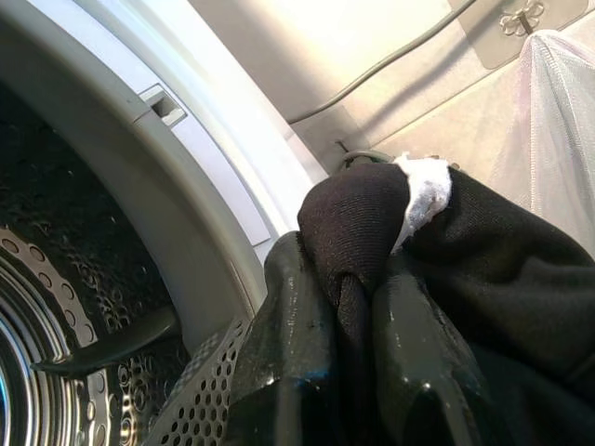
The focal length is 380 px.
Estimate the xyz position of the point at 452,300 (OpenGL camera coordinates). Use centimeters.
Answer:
(3.9, -2.0, -9.7)

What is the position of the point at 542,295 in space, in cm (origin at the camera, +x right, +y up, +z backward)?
(6.0, -1.8, -9.3)

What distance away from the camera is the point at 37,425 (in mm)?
551

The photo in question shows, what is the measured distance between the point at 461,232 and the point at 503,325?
0.03m

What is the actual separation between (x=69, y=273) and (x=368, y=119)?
47.5cm

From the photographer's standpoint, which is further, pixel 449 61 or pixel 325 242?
pixel 449 61

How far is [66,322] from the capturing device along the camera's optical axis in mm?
565

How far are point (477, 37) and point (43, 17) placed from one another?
34.0 centimetres

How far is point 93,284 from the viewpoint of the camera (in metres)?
0.55

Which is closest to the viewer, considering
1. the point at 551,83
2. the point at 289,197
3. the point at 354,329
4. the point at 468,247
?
the point at 354,329

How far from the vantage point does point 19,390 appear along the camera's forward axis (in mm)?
548

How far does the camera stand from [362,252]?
7.1cm

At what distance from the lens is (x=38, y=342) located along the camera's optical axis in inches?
21.98

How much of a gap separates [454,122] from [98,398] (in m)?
0.62

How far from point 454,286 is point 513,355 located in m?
0.02

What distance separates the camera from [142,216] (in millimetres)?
233

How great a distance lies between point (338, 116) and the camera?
16.64 inches

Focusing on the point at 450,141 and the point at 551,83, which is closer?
the point at 551,83

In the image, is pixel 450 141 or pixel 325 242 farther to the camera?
pixel 450 141

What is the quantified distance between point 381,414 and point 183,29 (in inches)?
8.89

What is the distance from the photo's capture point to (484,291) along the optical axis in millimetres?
95

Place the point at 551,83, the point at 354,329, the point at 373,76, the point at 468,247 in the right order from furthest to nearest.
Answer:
the point at 373,76 → the point at 551,83 → the point at 468,247 → the point at 354,329

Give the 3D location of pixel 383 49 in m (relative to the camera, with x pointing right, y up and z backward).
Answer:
(0.082, 0.171, -0.374)
